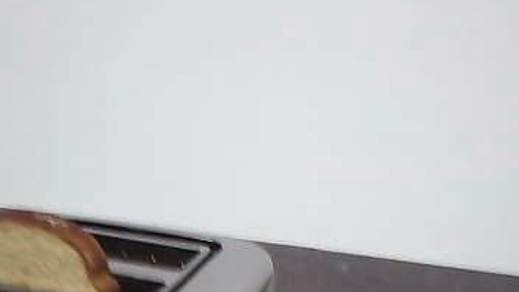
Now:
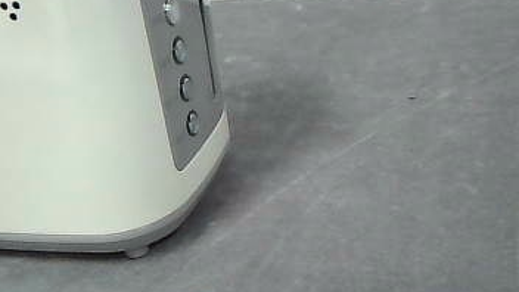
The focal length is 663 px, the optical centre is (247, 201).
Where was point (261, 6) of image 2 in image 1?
[311, 260]
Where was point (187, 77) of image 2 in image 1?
out of view
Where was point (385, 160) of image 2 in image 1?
out of view
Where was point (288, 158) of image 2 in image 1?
out of view
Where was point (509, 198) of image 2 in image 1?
out of view
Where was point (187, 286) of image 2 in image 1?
out of view
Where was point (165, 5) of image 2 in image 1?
out of view
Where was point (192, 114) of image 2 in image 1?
out of view
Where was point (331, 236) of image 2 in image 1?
out of view
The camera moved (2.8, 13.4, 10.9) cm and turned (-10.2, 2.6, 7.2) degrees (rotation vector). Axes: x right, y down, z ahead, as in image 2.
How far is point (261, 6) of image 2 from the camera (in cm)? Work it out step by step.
Match in image 1: (311, 260)
Lens distortion: small
With the camera's turn undone = (311, 260) rotated by (10.2, -2.6, -7.2) degrees = (280, 135)
Disparity in y = 135 − 6 = 129 px
Pixels from centre = 135 − 201 = -66 px
Depth = (focal length × move down − pixels from centre × move ahead) / disparity = (663 × 13.4 − (-66) × 10.9) / 129 = (8884.2 − (-719.4)) / 129 = 9603.6 / 129 = 74.4 cm
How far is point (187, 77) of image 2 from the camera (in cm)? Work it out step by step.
Match in image 1: out of view, so can't triangulate
Depth by eye ≈ 35.6 cm
